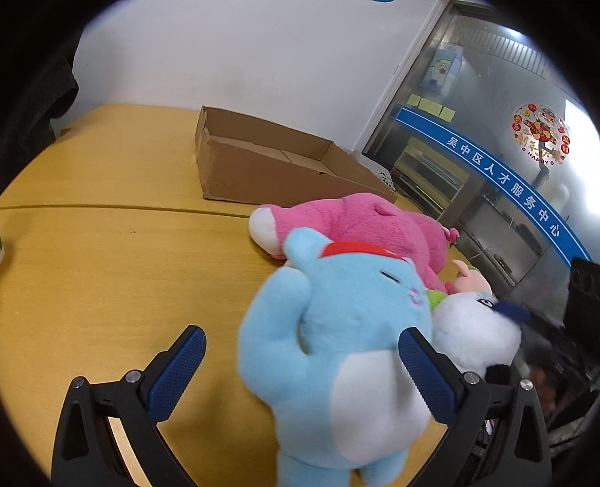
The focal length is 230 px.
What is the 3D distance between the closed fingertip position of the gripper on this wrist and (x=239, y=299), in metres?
0.110

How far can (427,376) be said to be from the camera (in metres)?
0.076

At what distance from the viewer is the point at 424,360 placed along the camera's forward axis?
8.1 cm

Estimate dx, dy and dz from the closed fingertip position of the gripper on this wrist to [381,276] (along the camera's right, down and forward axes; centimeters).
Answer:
(5.3, -2.3, 1.4)

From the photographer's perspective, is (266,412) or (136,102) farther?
(136,102)

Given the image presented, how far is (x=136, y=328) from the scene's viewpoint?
15.0 centimetres

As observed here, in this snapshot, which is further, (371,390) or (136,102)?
(136,102)

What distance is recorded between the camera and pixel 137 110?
56.9 cm

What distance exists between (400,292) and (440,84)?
4.500 feet

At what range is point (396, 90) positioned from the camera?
3.263 ft

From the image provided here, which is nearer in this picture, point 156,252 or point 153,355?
point 153,355

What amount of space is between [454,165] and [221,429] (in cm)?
120.3

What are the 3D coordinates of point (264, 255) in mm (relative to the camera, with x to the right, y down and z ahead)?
(-45, -4, 288)

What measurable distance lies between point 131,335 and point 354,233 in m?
0.255

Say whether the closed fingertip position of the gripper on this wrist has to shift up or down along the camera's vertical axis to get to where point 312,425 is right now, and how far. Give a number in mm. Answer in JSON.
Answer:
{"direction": "down", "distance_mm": 52}

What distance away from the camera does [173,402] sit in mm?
69

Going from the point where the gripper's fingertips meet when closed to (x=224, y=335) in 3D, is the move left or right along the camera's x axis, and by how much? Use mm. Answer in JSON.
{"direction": "left", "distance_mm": 66}

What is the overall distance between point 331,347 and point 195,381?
0.109 m

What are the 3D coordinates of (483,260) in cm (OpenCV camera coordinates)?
(77.7, 0.9, 76.4)

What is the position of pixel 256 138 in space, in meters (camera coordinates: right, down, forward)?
(-0.128, -0.351, 0.604)

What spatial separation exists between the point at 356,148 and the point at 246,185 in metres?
1.143

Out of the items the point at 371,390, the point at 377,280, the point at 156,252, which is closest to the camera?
the point at 371,390

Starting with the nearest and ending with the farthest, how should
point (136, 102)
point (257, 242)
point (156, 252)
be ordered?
point (156, 252) → point (257, 242) → point (136, 102)

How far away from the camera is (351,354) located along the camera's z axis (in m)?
0.116

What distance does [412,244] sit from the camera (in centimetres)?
25.5

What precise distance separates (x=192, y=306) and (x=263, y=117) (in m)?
1.043

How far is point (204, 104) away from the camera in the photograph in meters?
0.800
